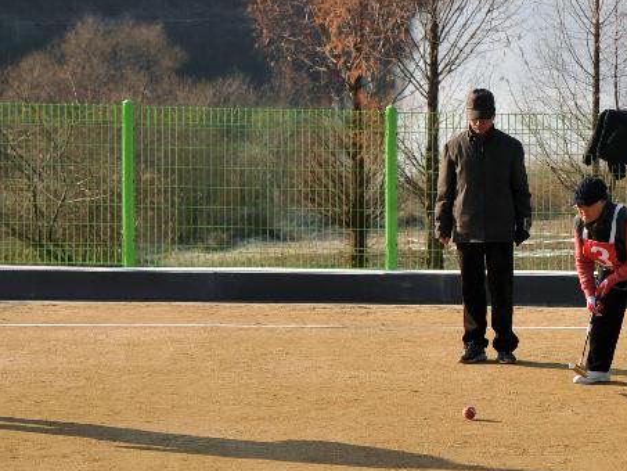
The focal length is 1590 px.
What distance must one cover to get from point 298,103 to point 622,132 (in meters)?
31.8

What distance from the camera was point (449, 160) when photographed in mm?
12267

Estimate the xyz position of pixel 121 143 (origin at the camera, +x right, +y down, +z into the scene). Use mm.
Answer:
(-2081, -996, 17211)

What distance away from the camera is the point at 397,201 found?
56.8 ft

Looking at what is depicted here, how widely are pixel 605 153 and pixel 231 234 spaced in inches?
161

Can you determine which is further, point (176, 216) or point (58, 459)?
point (176, 216)

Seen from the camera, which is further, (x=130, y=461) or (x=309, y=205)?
(x=309, y=205)

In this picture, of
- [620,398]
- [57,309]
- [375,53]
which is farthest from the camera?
[375,53]

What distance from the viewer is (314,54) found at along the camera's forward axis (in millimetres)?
56112

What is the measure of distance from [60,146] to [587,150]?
225 inches

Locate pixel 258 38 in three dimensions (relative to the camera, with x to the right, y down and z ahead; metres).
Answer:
(-2.41, -8.59, 69.24)

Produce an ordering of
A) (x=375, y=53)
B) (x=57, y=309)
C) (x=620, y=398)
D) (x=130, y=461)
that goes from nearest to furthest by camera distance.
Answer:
(x=130, y=461), (x=620, y=398), (x=57, y=309), (x=375, y=53)

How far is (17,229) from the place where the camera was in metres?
17.4

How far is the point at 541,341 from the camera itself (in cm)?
1353

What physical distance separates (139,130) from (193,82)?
108ft

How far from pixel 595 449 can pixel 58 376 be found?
14.3ft

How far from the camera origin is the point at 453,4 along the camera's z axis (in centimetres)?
2996

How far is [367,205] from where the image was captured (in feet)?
57.0

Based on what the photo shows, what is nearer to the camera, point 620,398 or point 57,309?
point 620,398

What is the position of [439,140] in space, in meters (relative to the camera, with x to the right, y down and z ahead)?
(1.38, -1.04, 17.46)

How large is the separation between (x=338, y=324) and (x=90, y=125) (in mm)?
4218

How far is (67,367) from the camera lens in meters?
12.1

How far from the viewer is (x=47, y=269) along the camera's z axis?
16358 mm
